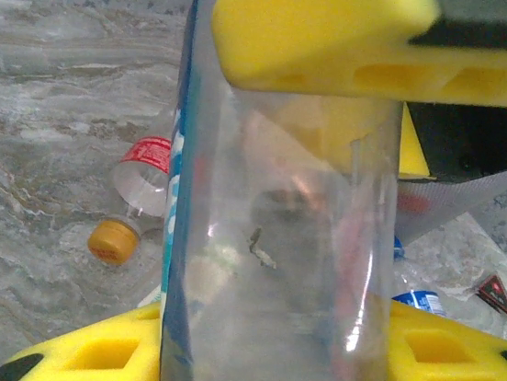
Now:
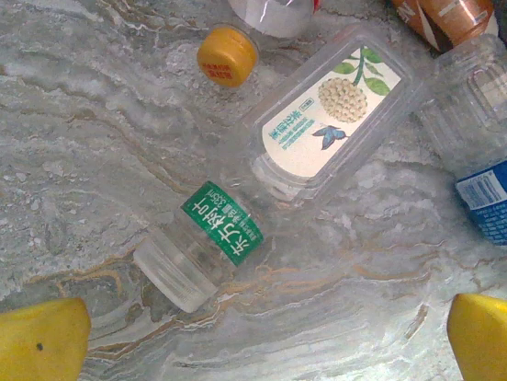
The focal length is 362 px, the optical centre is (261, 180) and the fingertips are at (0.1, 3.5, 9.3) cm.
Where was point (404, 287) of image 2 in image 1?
out of view
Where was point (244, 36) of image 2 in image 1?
[127, 227]
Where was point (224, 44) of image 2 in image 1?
[111, 235]
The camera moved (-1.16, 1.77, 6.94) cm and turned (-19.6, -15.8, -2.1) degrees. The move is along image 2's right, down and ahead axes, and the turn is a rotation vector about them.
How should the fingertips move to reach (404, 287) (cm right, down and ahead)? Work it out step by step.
Same point in image 1: out of view, so can't triangulate
Estimated depth ≈ 21.6 cm
Right of the camera = (x - centre x) × depth / focal length = (404 - 261) × 21.6 / 362 = 8.5 cm
Down from the camera = (y - centre y) × depth / focal length = (287 - 180) × 21.6 / 362 = 6.4 cm
Offset = (right, down, depth) - fingertips = (8.5, 6.4, 21.6) - (0.1, 3.5, 9.3) = (8.4, 2.9, 12.3) cm
Is that point where the fingertips would close? no
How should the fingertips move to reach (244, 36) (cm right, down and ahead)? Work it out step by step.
Same point in image 1: (127, 227)
Lens distortion: small
With the camera's turn undone = (127, 227) rotated by (19.6, 15.8, 2.1) degrees = (233, 99)
Parallax in y = 99 - 36 = 63 px
Pixels from centre = 99 - 180 = -81 px
Depth = (focal length × move down - pixels from centre × move ahead) / parallax = (362 × 1.77 - (-81) × 6.94) / 63 = (640.74 - (-562.14)) / 63 = 1202.88 / 63 = 19.1 cm
Right of the camera = (x - centre x) × depth / focal length = (244 - 261) × 19.1 / 362 = -0.9 cm
Down from the camera = (y - centre y) × depth / focal length = (36 - 180) × 19.1 / 362 = -7.6 cm
Offset = (right, down, depth) - fingertips = (-0.9, -7.6, 19.1) - (0.1, 3.5, 9.3) = (-1.0, -11.1, 9.8) cm
Is that point where the fingertips would close? no
